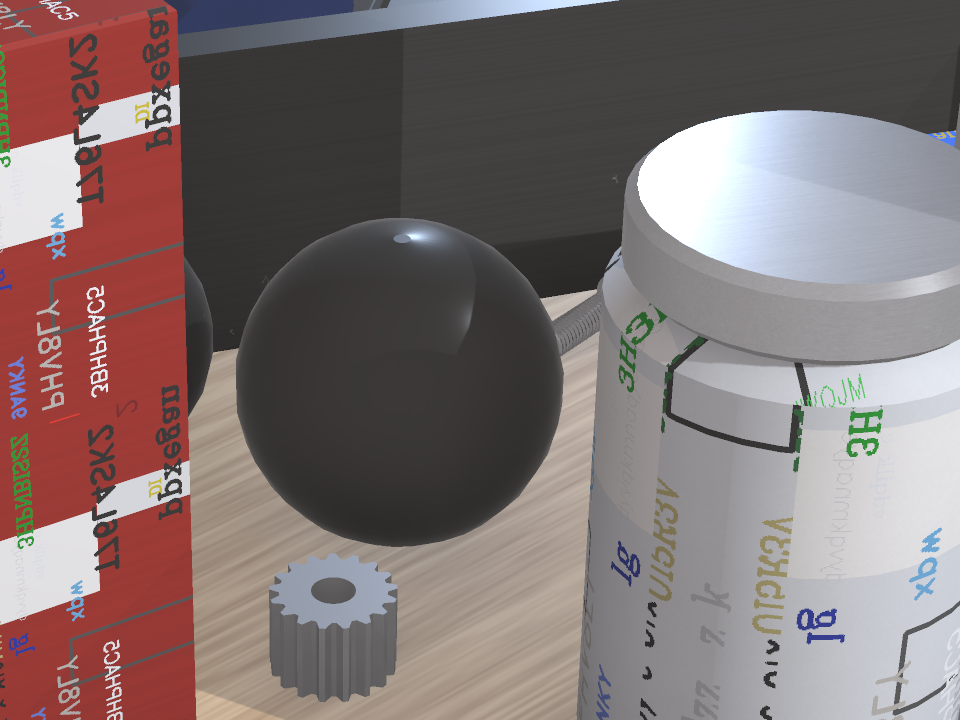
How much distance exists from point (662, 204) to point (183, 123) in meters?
0.180

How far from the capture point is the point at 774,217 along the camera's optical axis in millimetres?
473

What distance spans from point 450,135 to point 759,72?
77 mm

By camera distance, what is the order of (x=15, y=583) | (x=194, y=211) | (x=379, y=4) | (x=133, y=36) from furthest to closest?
(x=379, y=4) → (x=194, y=211) → (x=15, y=583) → (x=133, y=36)

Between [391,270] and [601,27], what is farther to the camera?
[601,27]

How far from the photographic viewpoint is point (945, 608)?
494 mm

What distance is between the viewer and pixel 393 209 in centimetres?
65.7

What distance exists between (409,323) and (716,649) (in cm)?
10.2

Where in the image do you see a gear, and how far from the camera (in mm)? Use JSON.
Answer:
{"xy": [333, 627], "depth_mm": 544}

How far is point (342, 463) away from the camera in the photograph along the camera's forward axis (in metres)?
0.559

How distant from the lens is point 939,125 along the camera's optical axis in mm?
701

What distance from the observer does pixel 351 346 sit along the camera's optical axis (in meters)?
0.555

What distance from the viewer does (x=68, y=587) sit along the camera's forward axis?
1.560ft

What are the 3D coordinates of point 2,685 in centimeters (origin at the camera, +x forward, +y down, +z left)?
(47.7, 5.4, 7.9)

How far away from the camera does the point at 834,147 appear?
49.5 centimetres

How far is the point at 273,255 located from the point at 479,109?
0.057 metres

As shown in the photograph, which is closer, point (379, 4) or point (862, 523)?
point (862, 523)

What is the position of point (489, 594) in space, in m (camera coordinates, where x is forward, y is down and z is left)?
(0.582, 0.047, -0.002)
